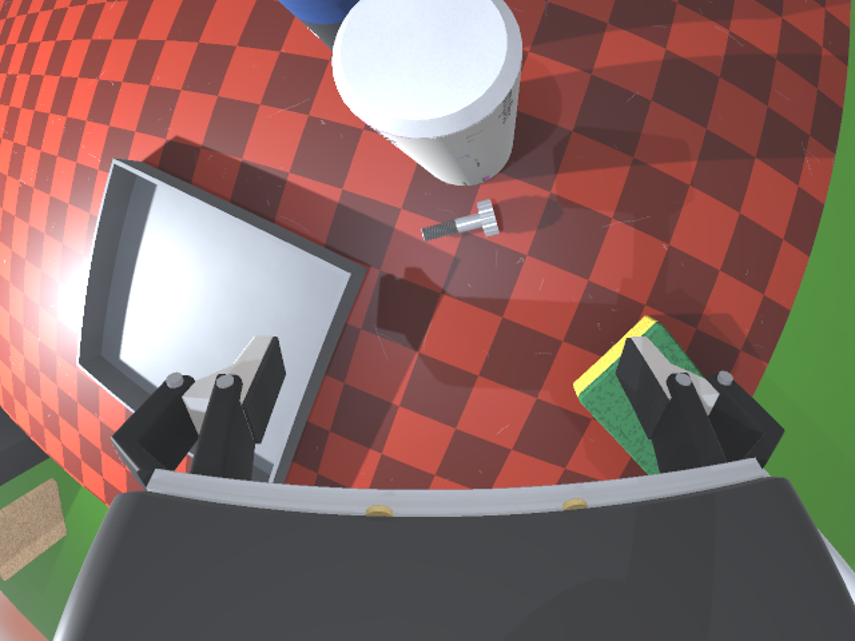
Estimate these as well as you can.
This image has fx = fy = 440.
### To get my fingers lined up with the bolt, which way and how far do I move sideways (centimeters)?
Approximately 1.4 cm right.

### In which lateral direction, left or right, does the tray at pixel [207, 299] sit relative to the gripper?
I'm going with left.

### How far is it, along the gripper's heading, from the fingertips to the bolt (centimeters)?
11.8 cm ahead.

